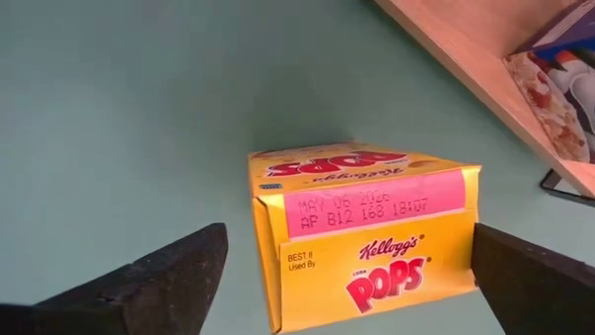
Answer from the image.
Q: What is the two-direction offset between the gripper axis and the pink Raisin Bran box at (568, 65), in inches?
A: 3.8in right and 2.2in up
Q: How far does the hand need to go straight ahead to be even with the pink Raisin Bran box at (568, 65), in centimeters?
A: about 4.9cm
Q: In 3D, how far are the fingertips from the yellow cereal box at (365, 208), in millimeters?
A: about 22mm
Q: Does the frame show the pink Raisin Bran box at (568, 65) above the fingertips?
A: yes
